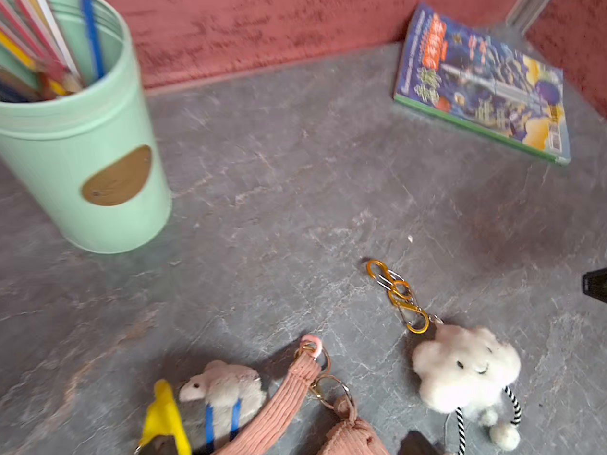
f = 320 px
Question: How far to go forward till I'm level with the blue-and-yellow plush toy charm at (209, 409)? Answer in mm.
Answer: 90 mm

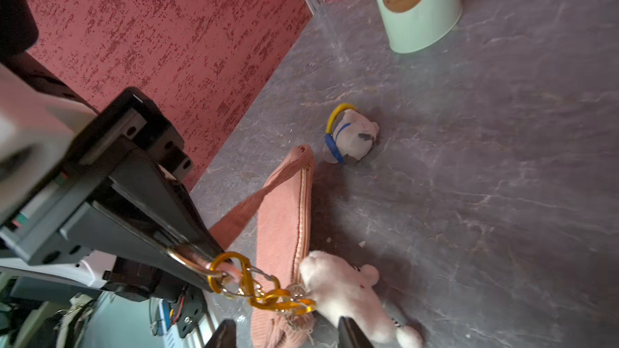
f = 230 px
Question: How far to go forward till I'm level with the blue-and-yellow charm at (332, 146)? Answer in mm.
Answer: 285 mm

